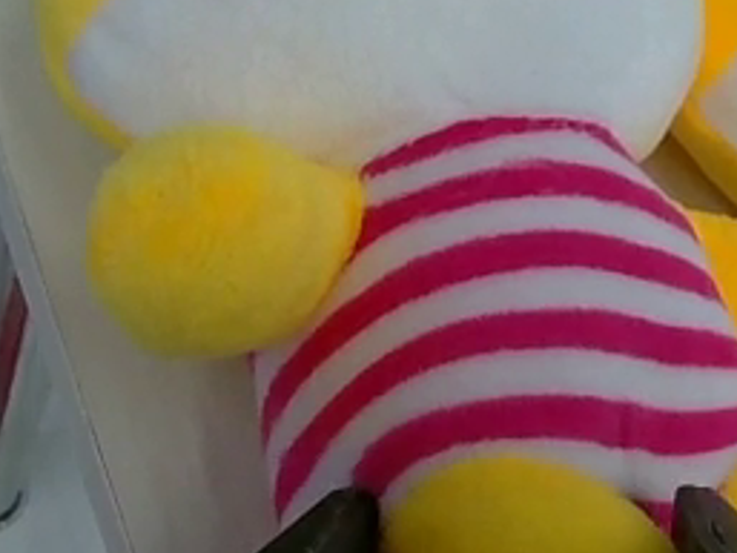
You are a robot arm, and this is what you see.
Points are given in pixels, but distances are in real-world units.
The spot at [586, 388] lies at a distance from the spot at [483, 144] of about 0.039 m.
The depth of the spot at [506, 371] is 0.137 m.
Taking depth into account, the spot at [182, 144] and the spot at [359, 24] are 0.030 m apart.
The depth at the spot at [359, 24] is 0.157 m.
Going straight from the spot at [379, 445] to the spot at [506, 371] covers 0.018 m.
